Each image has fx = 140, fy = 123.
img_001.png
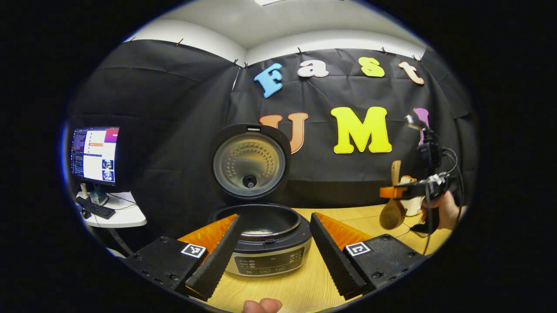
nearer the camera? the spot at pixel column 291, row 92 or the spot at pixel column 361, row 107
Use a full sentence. The spot at pixel column 361, row 107 is nearer the lens.
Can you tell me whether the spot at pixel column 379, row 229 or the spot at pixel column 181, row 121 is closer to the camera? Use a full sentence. The spot at pixel column 379, row 229 is the nearer one.
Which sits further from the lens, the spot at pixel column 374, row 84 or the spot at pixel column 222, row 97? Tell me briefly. the spot at pixel column 222, row 97
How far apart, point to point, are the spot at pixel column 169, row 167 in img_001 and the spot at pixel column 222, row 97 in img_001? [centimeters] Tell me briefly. Straight line: 70.5 centimeters.
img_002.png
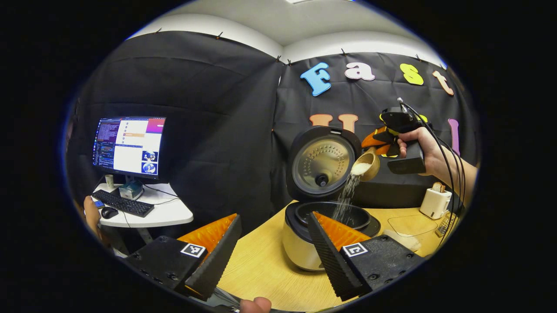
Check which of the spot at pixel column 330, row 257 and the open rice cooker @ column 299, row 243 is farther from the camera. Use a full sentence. The open rice cooker @ column 299, row 243 is the farther one.
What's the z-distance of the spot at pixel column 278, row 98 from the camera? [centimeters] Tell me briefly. Close to 101.2 centimeters.
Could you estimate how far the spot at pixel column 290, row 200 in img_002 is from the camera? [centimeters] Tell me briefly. It's 89.0 centimeters away.
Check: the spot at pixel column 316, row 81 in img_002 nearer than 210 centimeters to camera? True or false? True.
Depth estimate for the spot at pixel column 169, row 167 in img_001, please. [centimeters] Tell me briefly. 63.8 centimeters.
